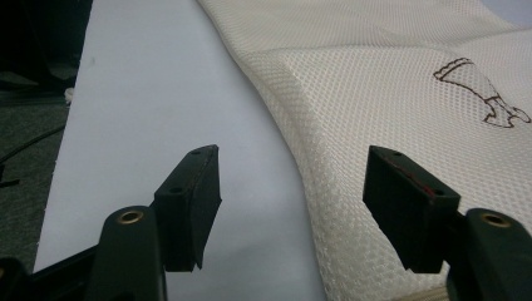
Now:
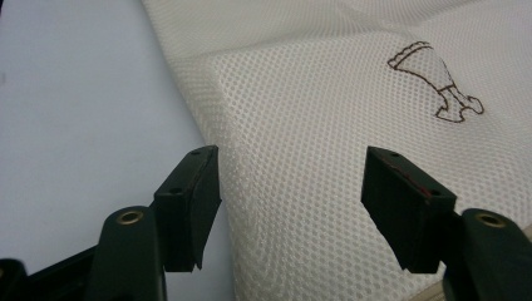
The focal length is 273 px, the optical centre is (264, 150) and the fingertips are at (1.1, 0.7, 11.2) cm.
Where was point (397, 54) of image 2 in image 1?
[442, 68]
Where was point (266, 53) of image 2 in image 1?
[329, 53]
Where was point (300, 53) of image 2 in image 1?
[358, 57]
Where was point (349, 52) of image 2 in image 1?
[400, 61]
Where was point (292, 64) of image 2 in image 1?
[348, 66]
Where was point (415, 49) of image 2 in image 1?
[460, 64]
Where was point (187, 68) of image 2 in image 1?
[261, 58]
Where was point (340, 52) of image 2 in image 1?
[392, 60]
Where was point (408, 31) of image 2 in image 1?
[451, 50]
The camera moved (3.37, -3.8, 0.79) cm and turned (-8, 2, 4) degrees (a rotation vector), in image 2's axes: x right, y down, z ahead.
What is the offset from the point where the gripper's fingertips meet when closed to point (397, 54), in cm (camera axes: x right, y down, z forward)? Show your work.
Same point in image 1: (442, 68)
Lens distortion: small
Corrected for the turn = (442, 68) rotated by (8, -2, -4) degrees = (431, 14)
Parallax in y = 14 - 54 = -40 px
Pixels from centre = 14 - 150 = -136 px
Depth = (focal length * move down - pixels from centre * move ahead) / parallax = (273 * (-3.8) - (-136) * 0.79) / (-40) = (-1037.4 - (-107.44)) / (-40) = -929.96 / (-40) = 23.2 cm
Right of the camera = (x - centre x) * depth / focal length = (397 - 264) * 23.2 / 273 = 11.3 cm
Down from the camera = (y - centre y) * depth / focal length = (54 - 150) * 23.2 / 273 = -8.2 cm
Offset = (right, down, depth) - fingertips = (11.3, -8.2, 23.2) - (1.1, 0.7, 11.2) = (10.2, -8.9, 12.0) cm
Between the fingers? no
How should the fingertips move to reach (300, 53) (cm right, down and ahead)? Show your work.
Same point in image 1: (358, 57)
Lens distortion: small
Corrected for the turn = (358, 57) rotated by (8, -2, -4) degrees = (345, 7)
Parallax in y = 7 - 53 = -46 px
Pixels from centre = 7 - 150 = -143 px
Depth = (focal length * move down - pixels from centre * move ahead) / parallax = (273 * (-3.8) - (-143) * 0.79) / (-46) = (-1037.4 - (-112.97)) / (-46) = -924.43 / (-46) = 20.1 cm
Right of the camera = (x - centre x) * depth / focal length = (300 - 264) * 20.1 / 273 = 2.7 cm
Down from the camera = (y - centre y) * depth / focal length = (53 - 150) * 20.1 / 273 = -7.1 cm
Offset = (right, down, depth) - fingertips = (2.7, -7.1, 20.1) - (1.1, 0.7, 11.2) = (1.6, -7.8, 8.9) cm
Between the fingers? no
